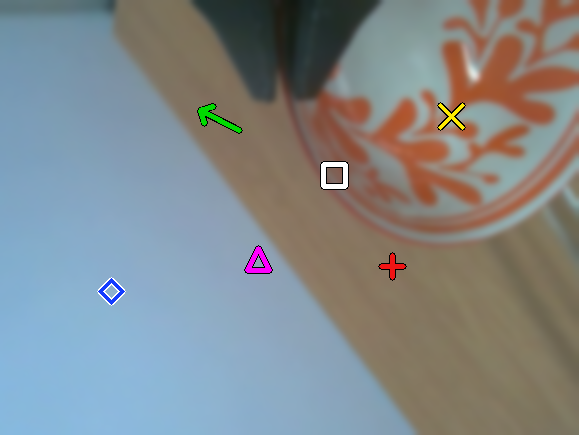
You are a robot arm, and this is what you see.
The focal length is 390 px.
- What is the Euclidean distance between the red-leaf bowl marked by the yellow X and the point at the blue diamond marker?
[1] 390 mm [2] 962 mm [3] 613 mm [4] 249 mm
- 1
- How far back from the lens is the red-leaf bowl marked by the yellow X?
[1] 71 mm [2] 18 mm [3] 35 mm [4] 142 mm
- 4
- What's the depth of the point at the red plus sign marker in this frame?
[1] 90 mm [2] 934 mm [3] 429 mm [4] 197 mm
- 3
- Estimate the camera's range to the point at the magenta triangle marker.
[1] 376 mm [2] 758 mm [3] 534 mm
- 3
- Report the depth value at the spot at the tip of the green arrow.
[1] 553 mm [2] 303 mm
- 1
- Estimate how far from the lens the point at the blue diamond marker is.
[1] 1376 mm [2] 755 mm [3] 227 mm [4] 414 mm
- 4
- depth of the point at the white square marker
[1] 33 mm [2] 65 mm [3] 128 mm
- 3
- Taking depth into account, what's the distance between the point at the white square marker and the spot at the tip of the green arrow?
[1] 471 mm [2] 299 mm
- 1
